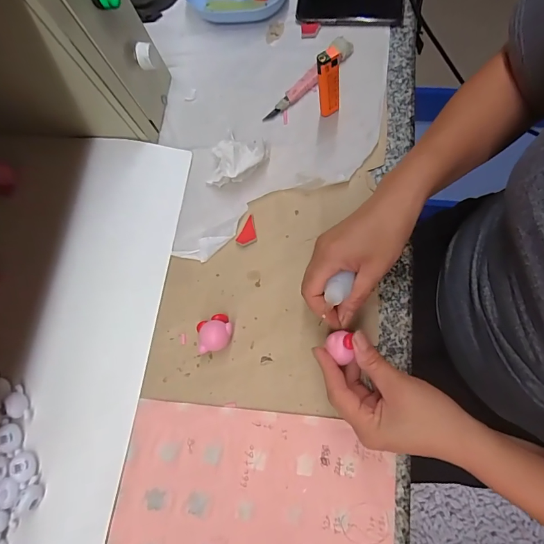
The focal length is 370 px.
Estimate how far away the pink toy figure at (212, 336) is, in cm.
36.9
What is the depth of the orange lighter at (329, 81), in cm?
40.8
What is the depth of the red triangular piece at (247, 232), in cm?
40.6
